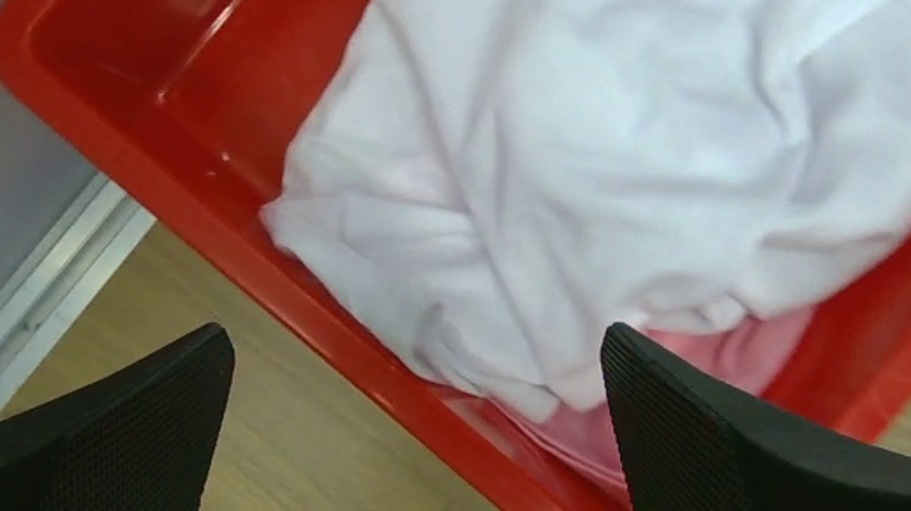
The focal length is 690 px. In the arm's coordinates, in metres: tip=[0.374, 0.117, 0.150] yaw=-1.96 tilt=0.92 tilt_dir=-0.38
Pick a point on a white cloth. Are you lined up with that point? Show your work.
White cloth: pixel (638, 96)
Where the gripper would land if lowered straight down: (421, 328)
Offset right in the picture: about 0.074 m
Offset up in the picture: about 0.078 m
Picture right, in the arm's axes = (cos(yaw), sin(yaw)) = (cos(-1.96), sin(-1.96)) = (-0.379, -0.925)
Picture up, in the arm's axes = (-sin(yaw), cos(yaw)) = (0.925, -0.379)
Move = offset right * picture right + offset up * picture up = 0.074 * (-0.379, -0.925) + 0.078 * (0.925, -0.379) = (0.044, -0.098) m
Target = tip + move = (0.374, 0.117) + (0.044, -0.098) = (0.418, 0.019) m
Distance to move = sqrt(0.044^2 + (-0.098)^2) = 0.107 m
Lined up (within 0.02 m)? 0.107 >= 0.02, so no
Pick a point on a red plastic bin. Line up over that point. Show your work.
Red plastic bin: pixel (173, 36)
Where the gripper would land if lowered straight down: (421, 328)
Offset right in the picture: about -0.099 m
Offset up in the picture: about 0.111 m
Picture right, in the arm's axes = (cos(yaw), sin(yaw)) = (cos(-1.96), sin(-1.96)) = (-0.379, -0.925)
Picture up, in the arm's axes = (-sin(yaw), cos(yaw)) = (0.925, -0.379)
Move = offset right * picture right + offset up * picture up = -0.099 * (-0.379, -0.925) + 0.111 * (0.925, -0.379) = (0.140, 0.050) m
Target = tip + move = (0.374, 0.117) + (0.140, 0.050) = (0.514, 0.167) m
Distance to move = sqrt(0.140^2 + 0.050^2) = 0.149 m
Lined up before the move (within 0.02 m)? 0.149 >= 0.02, so no
